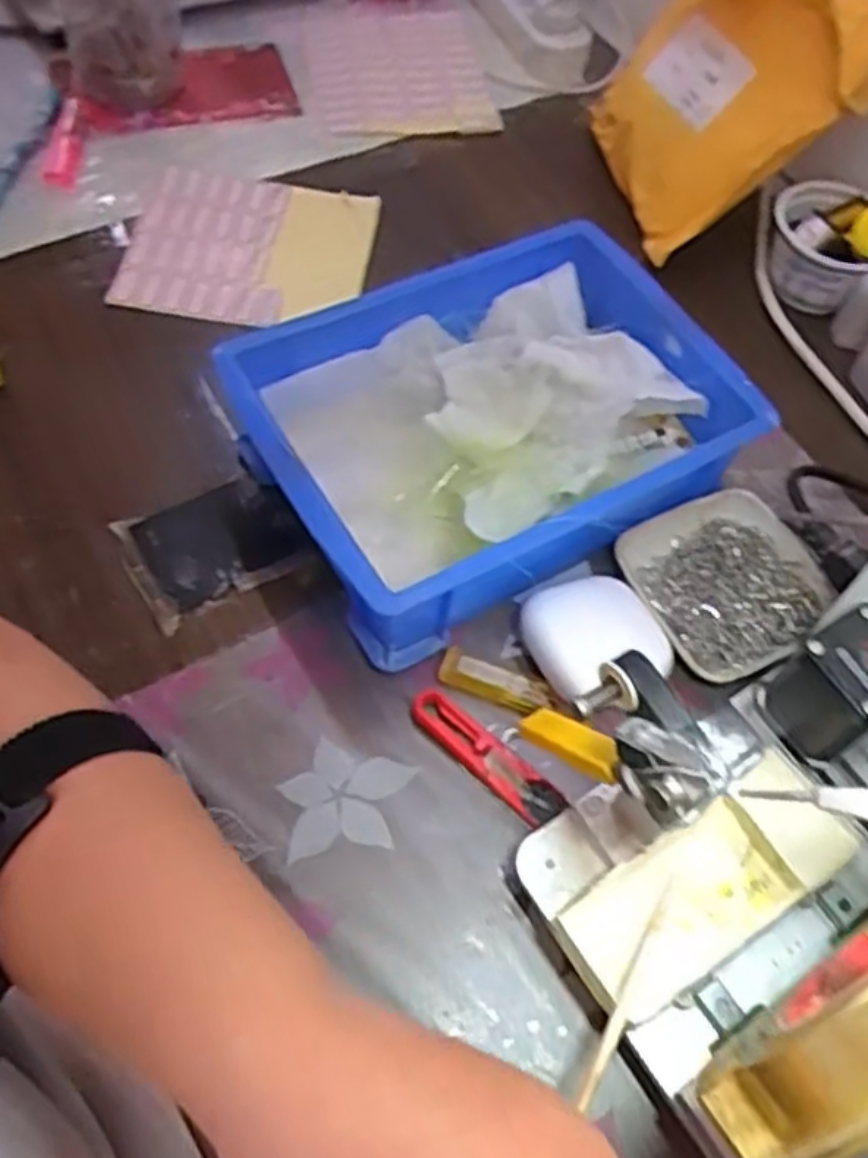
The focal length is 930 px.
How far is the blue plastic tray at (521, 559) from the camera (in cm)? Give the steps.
Endpoints: (350, 627), (766, 396)
Physical size: about 25.6 cm
Size in pixels = sqrt((766 - 350)^2 + (627 - 396)^2) = 476 px
Depth = focal length * physical size / size in pixels = 930 * 25.6 / 476 = 50.0 cm
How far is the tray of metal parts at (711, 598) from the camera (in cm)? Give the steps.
Endpoints: (676, 506), (781, 661)
Physical size: about 10.0 cm
Size in pixels = sqrt((781 - 676)^2 + (661 - 506)^2) = 187 px
Depth = focal length * physical size / size in pixels = 930 * 10.0 / 187 = 49.7 cm
